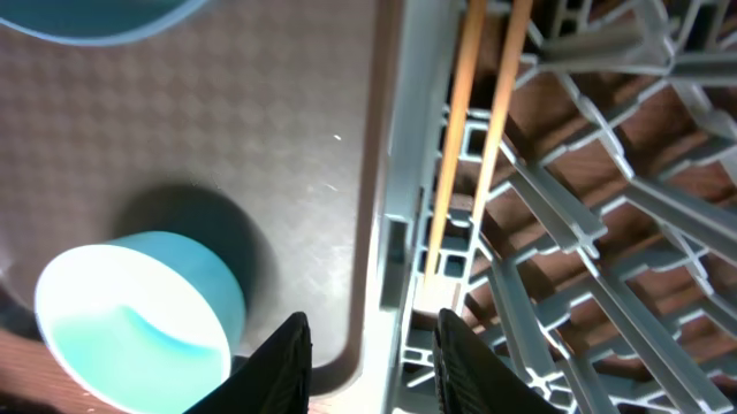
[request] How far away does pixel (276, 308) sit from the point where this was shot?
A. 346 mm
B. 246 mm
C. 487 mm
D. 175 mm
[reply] B
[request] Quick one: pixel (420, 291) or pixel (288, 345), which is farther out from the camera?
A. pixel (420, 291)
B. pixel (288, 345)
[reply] A
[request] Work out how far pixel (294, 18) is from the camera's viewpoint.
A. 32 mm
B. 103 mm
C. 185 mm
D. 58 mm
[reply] C
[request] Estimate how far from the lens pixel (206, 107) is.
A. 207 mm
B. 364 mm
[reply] A
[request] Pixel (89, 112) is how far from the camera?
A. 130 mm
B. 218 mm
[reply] B
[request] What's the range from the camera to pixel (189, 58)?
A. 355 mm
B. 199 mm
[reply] B
